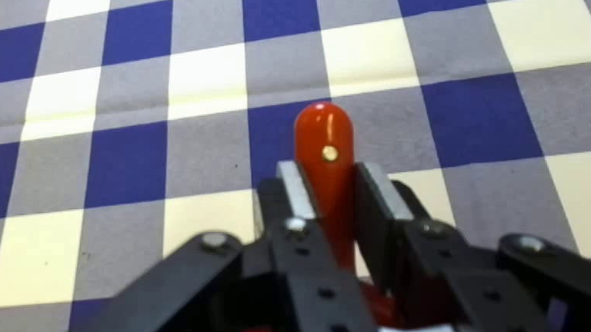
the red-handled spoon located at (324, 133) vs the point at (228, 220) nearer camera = red-handled spoon located at (324, 133)
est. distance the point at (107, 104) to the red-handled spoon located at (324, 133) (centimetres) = 16.4
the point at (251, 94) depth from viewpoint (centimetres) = 28.2
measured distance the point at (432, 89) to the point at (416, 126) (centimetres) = 2.1
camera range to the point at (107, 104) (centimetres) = 29.0
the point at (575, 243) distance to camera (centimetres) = 23.1
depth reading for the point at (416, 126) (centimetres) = 26.2
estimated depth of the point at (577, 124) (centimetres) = 25.3
